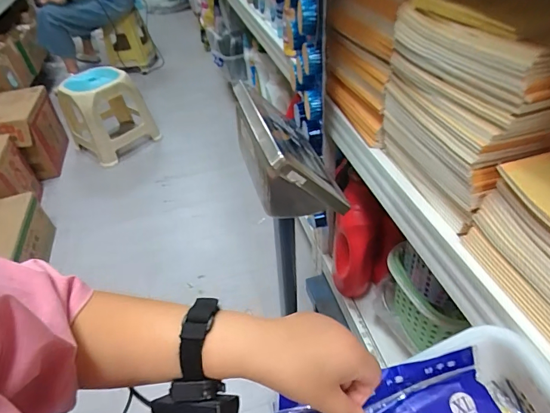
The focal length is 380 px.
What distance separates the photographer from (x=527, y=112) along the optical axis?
0.322 meters

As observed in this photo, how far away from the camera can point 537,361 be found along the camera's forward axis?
319 millimetres

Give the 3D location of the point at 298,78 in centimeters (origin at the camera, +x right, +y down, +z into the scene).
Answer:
(4.5, -24.5, 72.4)

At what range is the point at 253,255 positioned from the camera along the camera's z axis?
1.384 metres

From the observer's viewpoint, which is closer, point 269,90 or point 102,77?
point 269,90

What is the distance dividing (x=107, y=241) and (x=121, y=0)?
169.5cm

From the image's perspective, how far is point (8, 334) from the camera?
0.239 meters

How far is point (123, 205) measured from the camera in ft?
5.291

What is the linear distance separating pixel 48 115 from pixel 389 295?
1.688m

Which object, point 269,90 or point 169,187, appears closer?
point 269,90

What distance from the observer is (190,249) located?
57.99 inches

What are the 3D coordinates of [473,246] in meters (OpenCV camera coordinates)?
(0.213, 0.043, 0.405)

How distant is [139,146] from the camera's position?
192.9 centimetres

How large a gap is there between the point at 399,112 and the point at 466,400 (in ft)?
1.101

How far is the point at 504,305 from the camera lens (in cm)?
36.5

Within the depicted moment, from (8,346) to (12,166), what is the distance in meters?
1.498

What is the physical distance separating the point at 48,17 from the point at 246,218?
1879 millimetres

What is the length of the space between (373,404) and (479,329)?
0.408 feet

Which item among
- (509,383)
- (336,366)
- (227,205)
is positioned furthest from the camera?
(227,205)

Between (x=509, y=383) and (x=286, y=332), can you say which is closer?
(x=286, y=332)

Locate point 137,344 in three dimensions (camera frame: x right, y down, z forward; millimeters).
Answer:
(-114, 114, 314)

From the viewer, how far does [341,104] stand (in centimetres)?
64.8

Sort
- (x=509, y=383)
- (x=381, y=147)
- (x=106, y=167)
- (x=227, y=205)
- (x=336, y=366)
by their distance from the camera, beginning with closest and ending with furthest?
(x=336, y=366) → (x=509, y=383) → (x=381, y=147) → (x=227, y=205) → (x=106, y=167)
